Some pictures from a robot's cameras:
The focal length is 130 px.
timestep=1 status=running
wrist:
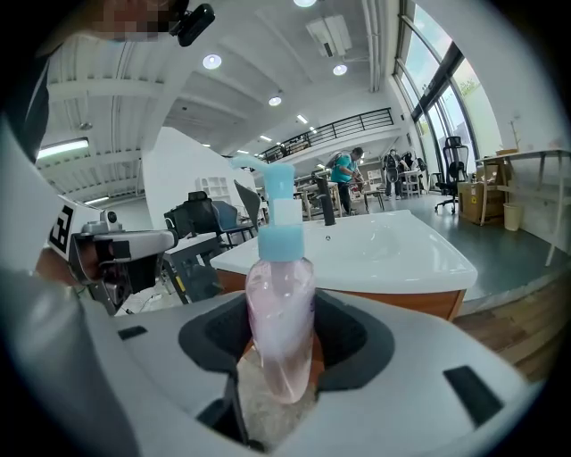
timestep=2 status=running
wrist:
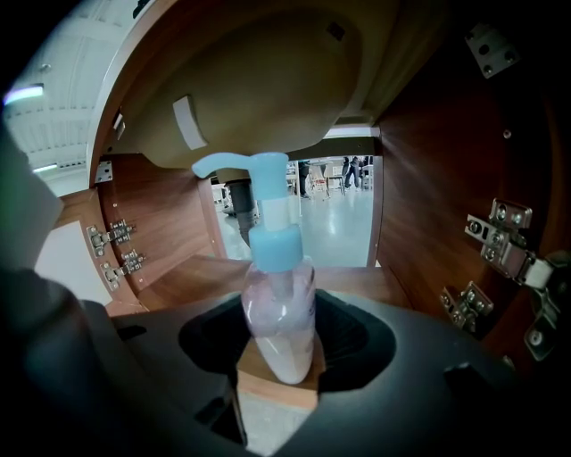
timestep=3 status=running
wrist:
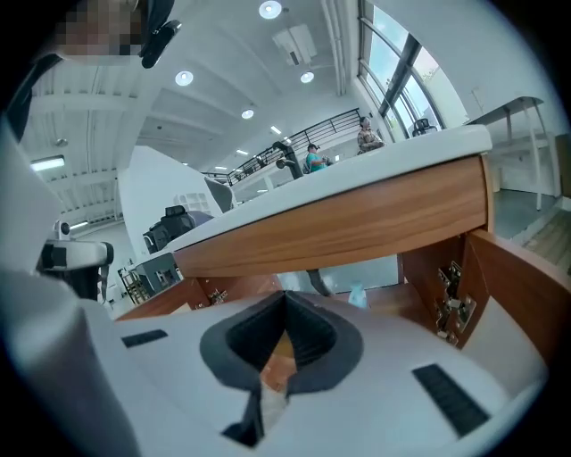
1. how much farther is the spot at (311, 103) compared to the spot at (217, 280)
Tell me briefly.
Roughly 4445 mm.
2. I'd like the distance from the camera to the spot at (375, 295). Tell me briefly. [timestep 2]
I'd say 189 mm.
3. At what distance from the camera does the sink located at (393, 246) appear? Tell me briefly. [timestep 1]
Roughly 238 mm.
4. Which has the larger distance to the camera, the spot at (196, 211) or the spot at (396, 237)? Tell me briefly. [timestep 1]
The spot at (196, 211) lies farther out.
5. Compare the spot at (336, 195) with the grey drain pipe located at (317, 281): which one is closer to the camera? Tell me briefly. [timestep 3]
The spot at (336, 195) is the nearer one.
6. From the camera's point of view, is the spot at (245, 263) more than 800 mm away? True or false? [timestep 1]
false
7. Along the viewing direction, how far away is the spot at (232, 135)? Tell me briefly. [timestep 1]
Around 6780 mm.
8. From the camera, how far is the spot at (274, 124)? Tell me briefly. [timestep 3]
Estimated at 5712 mm.
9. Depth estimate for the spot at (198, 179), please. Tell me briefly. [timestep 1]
About 3331 mm.
